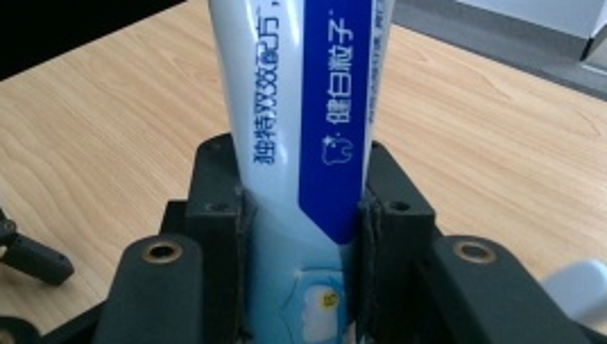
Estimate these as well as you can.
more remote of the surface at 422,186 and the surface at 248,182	surface at 422,186
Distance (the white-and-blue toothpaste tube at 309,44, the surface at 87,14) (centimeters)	132
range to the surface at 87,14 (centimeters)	121
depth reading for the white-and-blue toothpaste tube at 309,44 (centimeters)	7
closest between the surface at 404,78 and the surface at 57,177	surface at 57,177
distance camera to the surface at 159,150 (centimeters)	39
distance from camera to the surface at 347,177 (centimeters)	8
